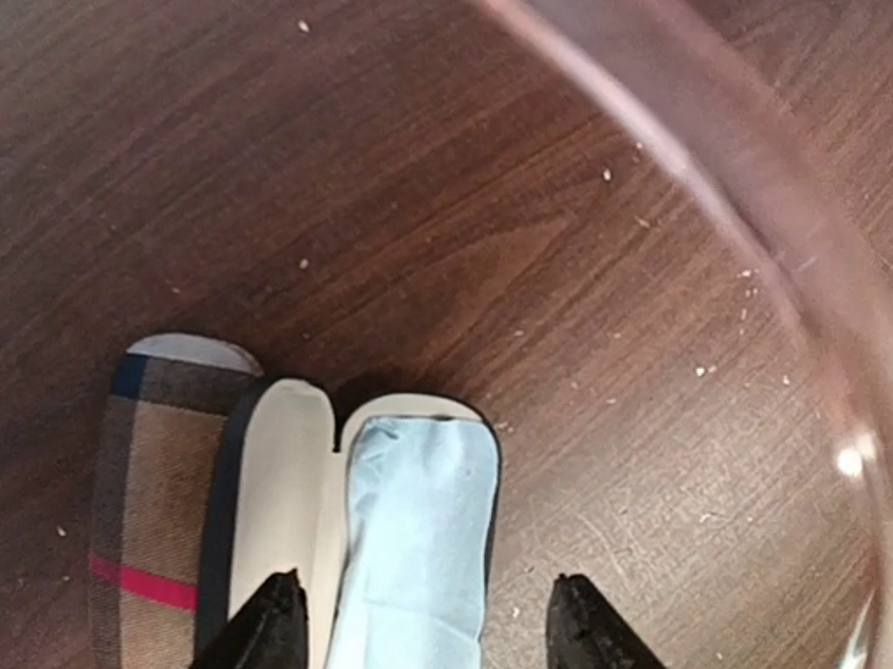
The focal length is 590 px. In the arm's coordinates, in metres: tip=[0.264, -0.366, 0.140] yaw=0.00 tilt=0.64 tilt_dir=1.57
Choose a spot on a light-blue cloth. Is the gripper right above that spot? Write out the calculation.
Light-blue cloth: at (423, 478)
Spot straight below the gripper: (426, 513)
Offset right in the picture ≈ -0.001 m
Offset up in the picture ≈ 0.013 m
Picture right, in the arm's axes = (cos(yaw), sin(yaw)) = (cos(0.00), sin(0.00)) = (1.000, 0.000)
Picture up, in the arm's axes = (-sin(yaw), cos(yaw)) = (0.000, 1.000)
Move = offset right × picture right + offset up × picture up = -0.001 × (1.000, 0.000) + 0.013 × (0.000, 1.000) = (-0.001, 0.013) m
Target = tip + move = (0.264, -0.366) + (-0.001, 0.013) = (0.263, -0.353) m
Length of the move = √((-0.001)² + 0.013²) = 0.013 m
Lined up (within 0.02 m)? 0.013 < 0.02, so yes
